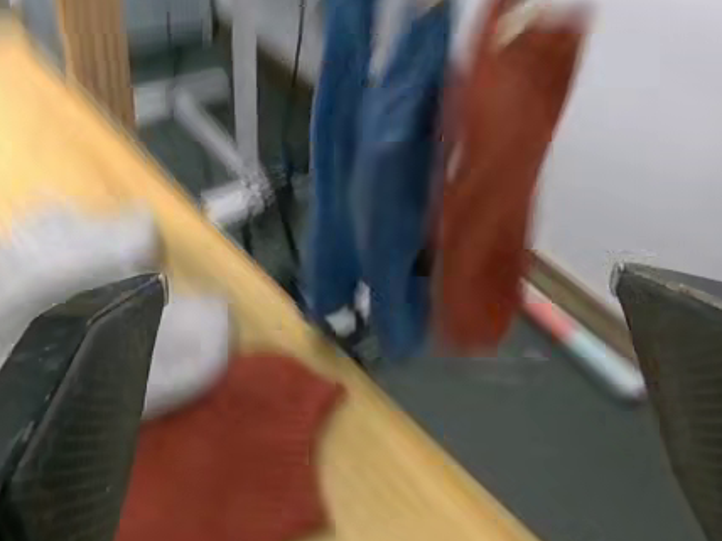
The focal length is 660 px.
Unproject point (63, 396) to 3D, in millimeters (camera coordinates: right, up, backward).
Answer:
(-31, -13, -67)

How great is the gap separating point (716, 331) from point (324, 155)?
8.27 inches

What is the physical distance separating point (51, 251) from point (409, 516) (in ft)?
0.707

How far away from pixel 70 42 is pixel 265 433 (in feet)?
1.174

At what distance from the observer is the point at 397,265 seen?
0.267 metres

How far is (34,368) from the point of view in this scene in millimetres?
69

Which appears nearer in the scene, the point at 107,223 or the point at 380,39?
the point at 380,39

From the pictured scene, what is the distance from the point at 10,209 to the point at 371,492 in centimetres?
25.8

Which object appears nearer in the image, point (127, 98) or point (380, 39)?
point (380, 39)

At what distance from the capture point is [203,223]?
37.6cm

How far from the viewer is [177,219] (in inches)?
14.69

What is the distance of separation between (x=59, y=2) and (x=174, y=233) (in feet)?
0.763

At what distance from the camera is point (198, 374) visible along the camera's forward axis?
0.293 m

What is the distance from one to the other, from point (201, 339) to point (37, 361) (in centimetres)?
24.0

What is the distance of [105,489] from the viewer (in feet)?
0.260

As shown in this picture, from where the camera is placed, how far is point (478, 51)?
0.677ft

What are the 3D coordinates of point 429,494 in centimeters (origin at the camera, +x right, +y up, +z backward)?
(2.9, -9.5, -29.0)

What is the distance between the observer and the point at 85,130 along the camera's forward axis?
43.5cm

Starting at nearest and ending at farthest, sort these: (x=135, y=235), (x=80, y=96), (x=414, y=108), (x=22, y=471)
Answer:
1. (x=22, y=471)
2. (x=414, y=108)
3. (x=135, y=235)
4. (x=80, y=96)

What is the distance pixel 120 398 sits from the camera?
0.084 metres

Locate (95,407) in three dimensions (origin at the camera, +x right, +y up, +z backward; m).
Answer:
(-0.030, -0.016, -0.075)

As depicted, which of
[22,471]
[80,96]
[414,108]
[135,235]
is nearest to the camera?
[22,471]

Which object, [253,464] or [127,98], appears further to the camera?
[127,98]
